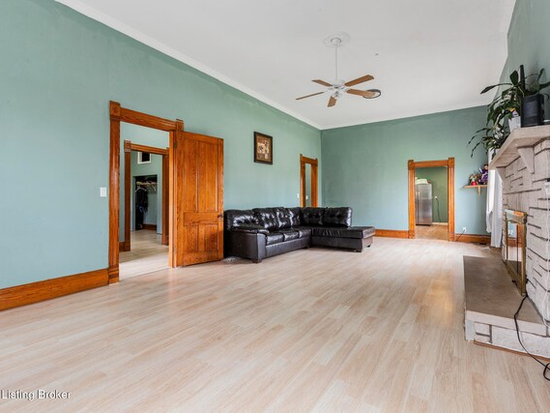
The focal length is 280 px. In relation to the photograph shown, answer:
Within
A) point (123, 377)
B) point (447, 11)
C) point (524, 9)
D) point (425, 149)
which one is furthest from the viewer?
point (425, 149)

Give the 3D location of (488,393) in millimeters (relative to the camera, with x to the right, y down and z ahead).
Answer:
(1149, 1005, 1540)

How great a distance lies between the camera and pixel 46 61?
308cm

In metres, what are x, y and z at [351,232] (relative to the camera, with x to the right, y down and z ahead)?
(1.55, 0.53, 5.80)

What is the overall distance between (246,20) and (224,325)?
3653mm

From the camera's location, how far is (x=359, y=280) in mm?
3719

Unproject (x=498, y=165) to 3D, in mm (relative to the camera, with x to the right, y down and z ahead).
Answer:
(2629, -477, 3373)

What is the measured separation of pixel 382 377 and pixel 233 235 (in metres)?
3.71

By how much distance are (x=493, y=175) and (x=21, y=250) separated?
25.0ft

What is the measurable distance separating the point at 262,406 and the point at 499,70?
6414 millimetres

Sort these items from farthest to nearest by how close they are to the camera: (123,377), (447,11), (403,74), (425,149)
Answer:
(425,149) > (403,74) > (447,11) > (123,377)

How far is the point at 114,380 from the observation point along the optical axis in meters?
1.64

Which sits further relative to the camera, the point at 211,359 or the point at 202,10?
the point at 202,10

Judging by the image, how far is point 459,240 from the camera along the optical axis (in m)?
7.21

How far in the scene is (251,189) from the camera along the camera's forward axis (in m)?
6.27

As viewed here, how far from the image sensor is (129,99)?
3.85m

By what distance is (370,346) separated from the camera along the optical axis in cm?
204

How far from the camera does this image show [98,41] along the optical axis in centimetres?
351

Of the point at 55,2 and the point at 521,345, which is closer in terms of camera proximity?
the point at 521,345

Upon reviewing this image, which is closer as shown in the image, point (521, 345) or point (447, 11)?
point (521, 345)

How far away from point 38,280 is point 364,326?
3.34m

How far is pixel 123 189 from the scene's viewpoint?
5.98 meters

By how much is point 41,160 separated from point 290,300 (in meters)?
3.08
